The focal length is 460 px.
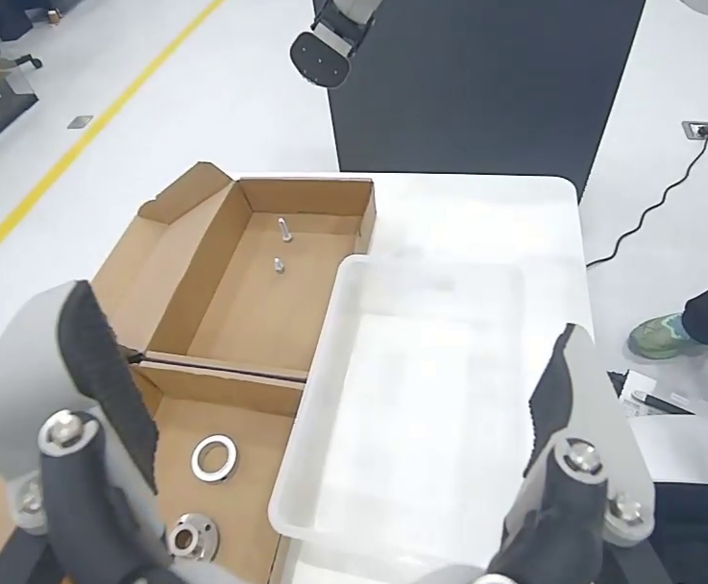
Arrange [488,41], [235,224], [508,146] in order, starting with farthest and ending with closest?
[508,146] → [488,41] → [235,224]

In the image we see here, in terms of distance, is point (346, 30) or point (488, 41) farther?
point (488, 41)

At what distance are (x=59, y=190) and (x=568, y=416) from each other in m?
2.499

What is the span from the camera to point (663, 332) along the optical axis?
1.214 m

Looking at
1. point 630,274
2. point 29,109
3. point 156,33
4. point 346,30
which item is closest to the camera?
point 346,30

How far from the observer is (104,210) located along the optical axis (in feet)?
6.394

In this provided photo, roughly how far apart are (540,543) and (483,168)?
4.702ft

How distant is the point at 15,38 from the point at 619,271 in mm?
4460

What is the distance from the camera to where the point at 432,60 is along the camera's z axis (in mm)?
1175

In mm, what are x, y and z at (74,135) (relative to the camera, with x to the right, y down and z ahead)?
(-1501, -841, 2367)

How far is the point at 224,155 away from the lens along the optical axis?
2.115 meters

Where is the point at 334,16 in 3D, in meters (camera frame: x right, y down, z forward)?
(-0.018, -0.263, 0.439)

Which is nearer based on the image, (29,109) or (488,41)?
(488,41)

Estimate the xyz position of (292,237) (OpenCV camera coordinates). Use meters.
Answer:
(-0.093, -0.082, 0.694)

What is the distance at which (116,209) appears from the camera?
76.47 inches

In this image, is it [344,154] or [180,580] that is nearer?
[180,580]

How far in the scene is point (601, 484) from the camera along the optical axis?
0.080 metres

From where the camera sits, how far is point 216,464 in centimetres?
48.3

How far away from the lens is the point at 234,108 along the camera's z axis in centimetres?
237.5

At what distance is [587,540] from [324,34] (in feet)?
1.554

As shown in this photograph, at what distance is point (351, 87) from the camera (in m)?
1.284

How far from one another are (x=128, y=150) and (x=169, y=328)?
2.033 m

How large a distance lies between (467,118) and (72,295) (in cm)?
133.7
